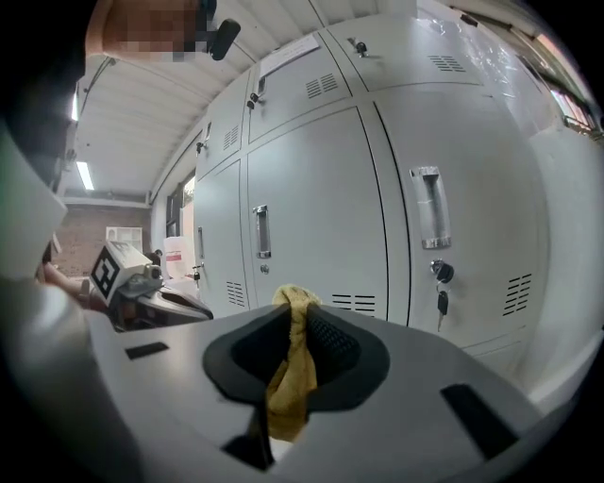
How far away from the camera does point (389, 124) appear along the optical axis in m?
0.168

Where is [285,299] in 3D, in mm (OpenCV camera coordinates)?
(-14, 54, 119)

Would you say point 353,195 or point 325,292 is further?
point 325,292

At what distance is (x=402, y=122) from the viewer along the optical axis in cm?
15.7

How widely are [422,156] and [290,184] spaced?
221mm

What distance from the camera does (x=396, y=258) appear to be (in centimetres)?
17.6

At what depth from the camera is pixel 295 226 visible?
253 millimetres

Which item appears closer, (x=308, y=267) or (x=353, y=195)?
(x=353, y=195)

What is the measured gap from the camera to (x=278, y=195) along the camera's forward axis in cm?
27.0

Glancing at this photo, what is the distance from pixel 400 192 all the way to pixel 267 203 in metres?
0.237

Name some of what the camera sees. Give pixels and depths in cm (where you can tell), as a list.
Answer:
- key (442,300)
- grey locker doors (321,208): 23.0 cm
- vertical handle (430,208): 14.6 cm
- yellow cloth (286,377)

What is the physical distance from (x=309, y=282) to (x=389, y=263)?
0.133 m

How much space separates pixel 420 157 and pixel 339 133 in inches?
5.35

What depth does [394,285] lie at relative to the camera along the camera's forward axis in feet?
0.584

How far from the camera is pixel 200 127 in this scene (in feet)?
4.398

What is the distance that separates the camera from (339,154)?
0.212m

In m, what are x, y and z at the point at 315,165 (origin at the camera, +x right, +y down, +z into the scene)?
(0.026, -0.126, 0.233)

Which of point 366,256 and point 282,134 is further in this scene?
point 282,134
